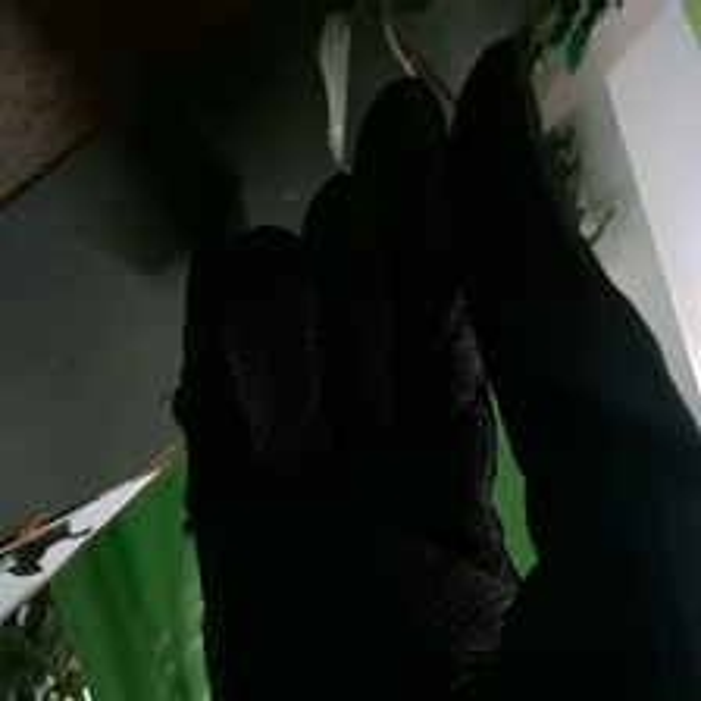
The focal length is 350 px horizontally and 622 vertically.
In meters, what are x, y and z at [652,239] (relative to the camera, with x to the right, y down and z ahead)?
(2.348, -0.481, 2.754)

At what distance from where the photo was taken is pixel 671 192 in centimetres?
265.4

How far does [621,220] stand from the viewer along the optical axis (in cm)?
284.8

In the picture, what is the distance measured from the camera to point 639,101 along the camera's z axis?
2.662m

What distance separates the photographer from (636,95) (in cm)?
266.4

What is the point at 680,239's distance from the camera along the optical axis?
8.757ft

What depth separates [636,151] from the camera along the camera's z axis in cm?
271.9

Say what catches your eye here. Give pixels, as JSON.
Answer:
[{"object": "pale stem", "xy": [336, 79]}]

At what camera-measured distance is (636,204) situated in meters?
2.774

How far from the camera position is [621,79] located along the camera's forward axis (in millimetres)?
2695
